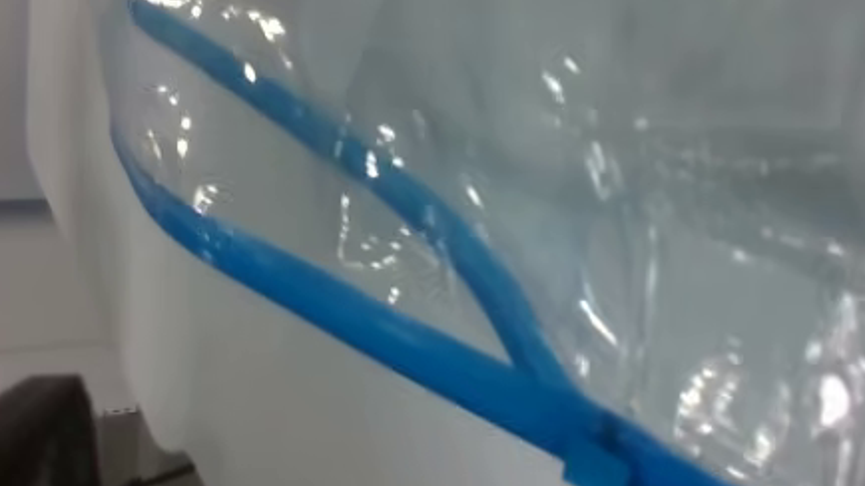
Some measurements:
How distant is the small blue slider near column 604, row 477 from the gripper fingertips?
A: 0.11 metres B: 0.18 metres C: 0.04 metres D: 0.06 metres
C
